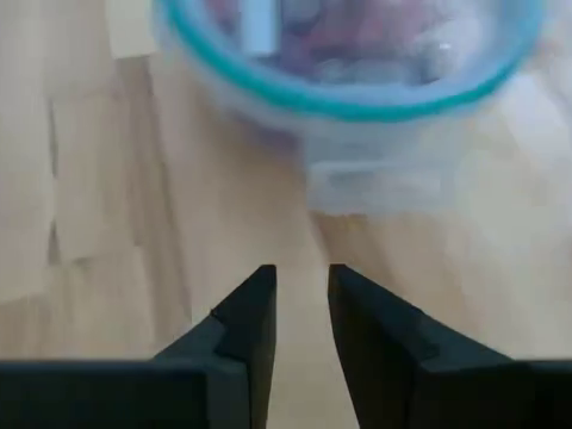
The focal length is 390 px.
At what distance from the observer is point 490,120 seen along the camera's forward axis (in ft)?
0.83

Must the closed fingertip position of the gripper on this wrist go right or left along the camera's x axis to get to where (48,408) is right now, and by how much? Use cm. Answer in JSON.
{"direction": "left", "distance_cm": 2.8}

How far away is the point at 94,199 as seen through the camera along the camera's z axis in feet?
0.66

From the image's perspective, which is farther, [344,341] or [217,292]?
[217,292]

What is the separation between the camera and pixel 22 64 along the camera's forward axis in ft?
0.76

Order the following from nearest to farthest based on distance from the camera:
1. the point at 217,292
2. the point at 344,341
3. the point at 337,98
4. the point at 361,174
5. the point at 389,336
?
1. the point at 389,336
2. the point at 344,341
3. the point at 337,98
4. the point at 217,292
5. the point at 361,174

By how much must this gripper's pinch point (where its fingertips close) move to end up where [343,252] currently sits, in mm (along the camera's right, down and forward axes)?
(24, 0, 95)

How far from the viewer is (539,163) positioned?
24.4cm

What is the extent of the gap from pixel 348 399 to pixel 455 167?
0.15 metres

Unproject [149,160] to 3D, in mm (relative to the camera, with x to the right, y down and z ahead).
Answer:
(-77, -30, 214)

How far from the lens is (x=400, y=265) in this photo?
206 millimetres

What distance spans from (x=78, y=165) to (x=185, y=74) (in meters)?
0.09

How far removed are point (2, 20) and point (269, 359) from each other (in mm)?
288

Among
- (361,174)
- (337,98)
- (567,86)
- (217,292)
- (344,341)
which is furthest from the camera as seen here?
(567,86)

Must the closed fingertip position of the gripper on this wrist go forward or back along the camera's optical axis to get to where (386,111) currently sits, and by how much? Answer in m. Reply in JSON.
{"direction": "forward", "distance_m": 0.049}

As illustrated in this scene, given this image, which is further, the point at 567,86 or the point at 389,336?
the point at 567,86

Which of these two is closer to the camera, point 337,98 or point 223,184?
point 337,98

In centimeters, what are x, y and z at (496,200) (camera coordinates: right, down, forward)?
(12.3, -0.8, 22.9)

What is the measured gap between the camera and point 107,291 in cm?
18.2

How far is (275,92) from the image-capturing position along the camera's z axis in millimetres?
155

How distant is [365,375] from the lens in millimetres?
79

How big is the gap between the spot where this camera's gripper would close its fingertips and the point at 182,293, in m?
0.10

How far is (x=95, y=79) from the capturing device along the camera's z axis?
0.23 m

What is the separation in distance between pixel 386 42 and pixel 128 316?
0.20 m

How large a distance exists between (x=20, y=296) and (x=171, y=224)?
7.7 centimetres

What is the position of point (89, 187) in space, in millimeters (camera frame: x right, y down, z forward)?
(-106, -14, 203)

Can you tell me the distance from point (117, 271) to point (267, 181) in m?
0.09
